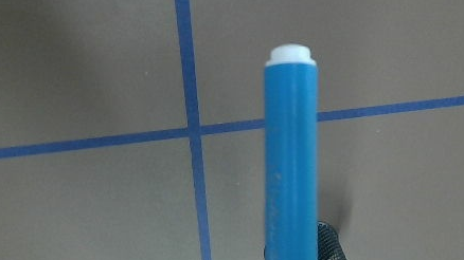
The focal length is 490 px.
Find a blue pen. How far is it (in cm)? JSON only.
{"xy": [291, 68], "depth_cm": 11.7}
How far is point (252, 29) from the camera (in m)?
0.359
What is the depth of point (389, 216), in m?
0.521
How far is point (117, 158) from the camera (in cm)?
40.8
